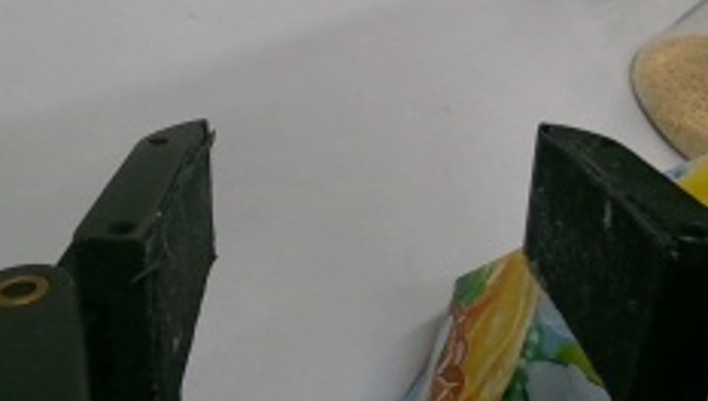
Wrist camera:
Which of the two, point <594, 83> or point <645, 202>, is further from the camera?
point <594, 83>
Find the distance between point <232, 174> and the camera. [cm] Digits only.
20.7
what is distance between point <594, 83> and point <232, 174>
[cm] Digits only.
19.1
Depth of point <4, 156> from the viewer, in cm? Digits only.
17.6
